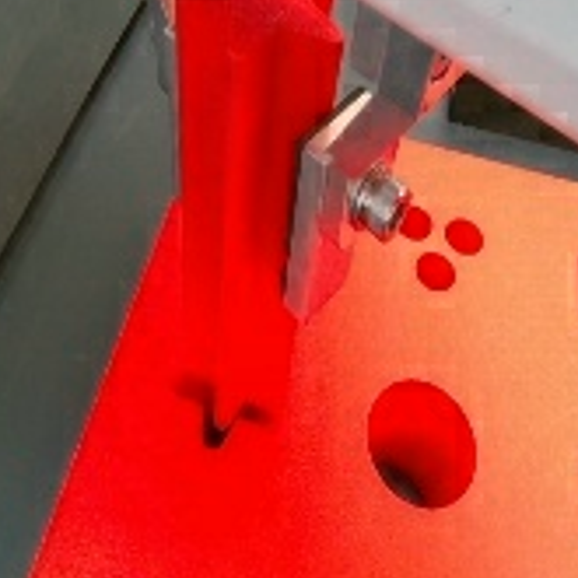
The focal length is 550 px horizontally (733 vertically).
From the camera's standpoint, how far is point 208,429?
182 millimetres

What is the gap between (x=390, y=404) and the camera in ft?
0.654

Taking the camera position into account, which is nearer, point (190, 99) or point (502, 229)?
point (190, 99)

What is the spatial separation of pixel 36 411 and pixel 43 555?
87 mm

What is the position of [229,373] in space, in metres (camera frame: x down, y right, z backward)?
(0.019, -0.018, -0.160)

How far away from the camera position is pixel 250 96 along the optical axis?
11.8 centimetres

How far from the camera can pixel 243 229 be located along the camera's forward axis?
0.138m

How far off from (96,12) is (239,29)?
267 millimetres

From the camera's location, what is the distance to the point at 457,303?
0.213 m

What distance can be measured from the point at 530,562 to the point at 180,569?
4.11 inches

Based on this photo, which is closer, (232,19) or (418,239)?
(232,19)

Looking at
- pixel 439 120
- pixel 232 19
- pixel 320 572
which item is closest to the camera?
pixel 232 19

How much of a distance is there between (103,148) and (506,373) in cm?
22.8

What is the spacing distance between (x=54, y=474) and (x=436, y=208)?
7.03 inches

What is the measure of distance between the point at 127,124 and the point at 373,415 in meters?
0.207

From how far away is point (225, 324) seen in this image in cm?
15.1

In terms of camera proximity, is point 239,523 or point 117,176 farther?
point 117,176

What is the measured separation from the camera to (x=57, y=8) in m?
0.315

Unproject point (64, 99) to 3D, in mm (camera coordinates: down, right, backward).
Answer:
(-83, -130, -310)

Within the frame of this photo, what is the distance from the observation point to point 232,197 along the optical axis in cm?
13.1

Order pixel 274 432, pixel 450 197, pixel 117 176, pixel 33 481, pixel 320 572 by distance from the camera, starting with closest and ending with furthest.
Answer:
pixel 320 572, pixel 274 432, pixel 33 481, pixel 450 197, pixel 117 176

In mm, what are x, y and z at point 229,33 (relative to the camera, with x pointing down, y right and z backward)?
(-39, -12, -114)

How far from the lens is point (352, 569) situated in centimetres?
16.1
